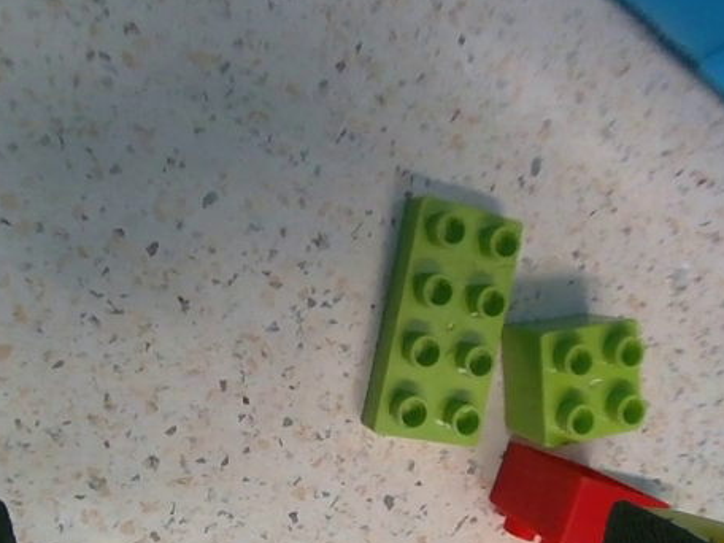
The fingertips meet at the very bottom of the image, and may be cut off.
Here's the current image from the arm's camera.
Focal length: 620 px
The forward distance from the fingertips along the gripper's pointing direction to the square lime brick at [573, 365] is 7.3 centimeters.
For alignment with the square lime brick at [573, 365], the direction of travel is right.
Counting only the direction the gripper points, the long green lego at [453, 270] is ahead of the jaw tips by 8.3 centimeters.
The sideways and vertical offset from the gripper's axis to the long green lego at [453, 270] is 3.8 centimeters to the right and 0.8 centimeters up.
